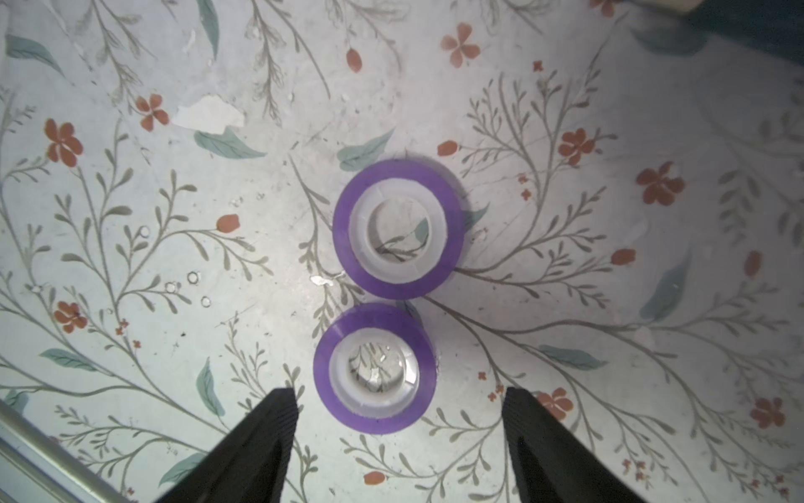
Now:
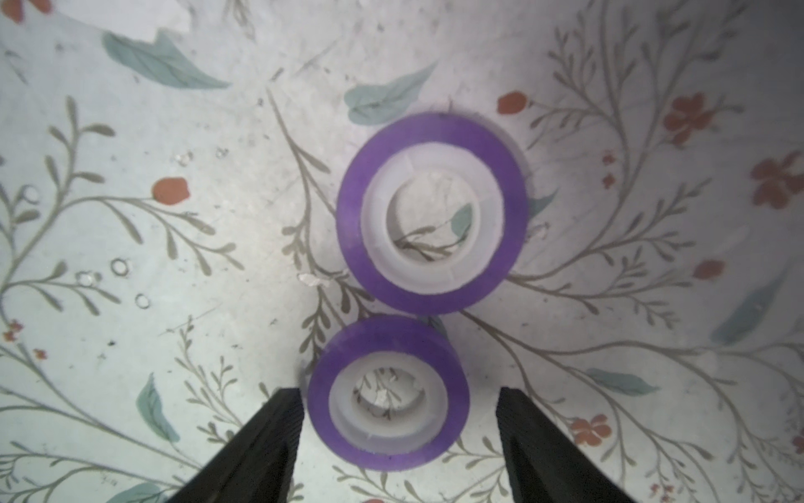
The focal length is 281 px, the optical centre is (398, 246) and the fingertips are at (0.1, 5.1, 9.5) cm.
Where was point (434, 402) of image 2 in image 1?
[411, 373]
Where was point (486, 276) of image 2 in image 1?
[440, 268]
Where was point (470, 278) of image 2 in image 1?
[428, 270]
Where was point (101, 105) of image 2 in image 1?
[190, 173]
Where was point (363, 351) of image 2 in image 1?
[352, 329]
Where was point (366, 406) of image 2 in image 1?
[363, 382]
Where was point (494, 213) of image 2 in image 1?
[440, 222]
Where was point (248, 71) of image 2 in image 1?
[277, 145]
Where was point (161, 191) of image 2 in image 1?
[221, 224]
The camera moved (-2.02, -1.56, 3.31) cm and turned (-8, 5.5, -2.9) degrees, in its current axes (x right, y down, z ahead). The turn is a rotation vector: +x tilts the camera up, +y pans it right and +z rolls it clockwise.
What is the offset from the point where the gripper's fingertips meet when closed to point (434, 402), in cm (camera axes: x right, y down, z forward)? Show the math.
In image 1: (411, 373)
Lens distortion: small
Corrected for the turn = (411, 373) rotated by (8, -5.5, 2.9) degrees = (379, 328)
Shift in y = 328 - 402 = -74 px
Pixels from centre = 328 - 246 = 82 px
Depth = (focal length * move down - pixels from centre * move ahead) / shift = (281 * (-1.56) - 82 * 3.31) / (-74) = (-438.36 - 271.42) / (-74) = -709.78 / (-74) = 9.6 cm
Right of the camera ~ 1.2 cm
Down from the camera ~ 5.0 cm
From the fingertips = (right, down, depth) - fingertips = (1.2, 5.0, 9.6) - (0.1, 5.1, 9.5) = (1.1, -0.1, 0.1) cm
Between the fingers? yes
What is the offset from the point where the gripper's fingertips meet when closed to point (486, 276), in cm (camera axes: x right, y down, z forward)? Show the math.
In image 1: (440, 268)
Lens distortion: small
Corrected for the turn = (440, 268) rotated by (8, -5.5, 2.9) degrees = (412, 230)
Shift in x = 412 - 486 = -74 px
Pixels from centre = 412 - 398 = 14 px
Depth = (focal length * move right - pixels from centre * move ahead) / shift = (281 * (-2.02) - 14 * 3.31) / (-74) = (-567.62 - 46.34) / (-74) = -613.96 / (-74) = 8.3 cm
Right of the camera = (x - centre x) * depth / focal length = (486 - 398) * 8.3 / 281 = 2.6 cm
Down from the camera = (y - centre y) * depth / focal length = (276 - 246) * 8.3 / 281 = 0.9 cm
From the fingertips = (right, down, depth) - fingertips = (2.6, 0.9, 8.3) - (0.1, 5.1, 9.5) = (2.5, -4.2, -1.2) cm
Between the fingers? no
